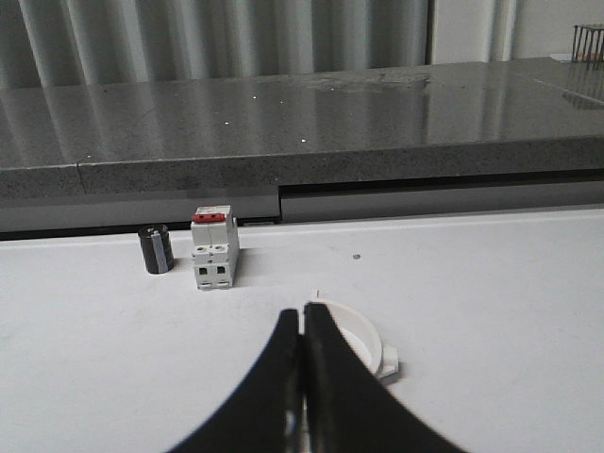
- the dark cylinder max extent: 0.05 m
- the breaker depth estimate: 0.45 m
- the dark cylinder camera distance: 0.47 m
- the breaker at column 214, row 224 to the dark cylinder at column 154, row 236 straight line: 0.07 m
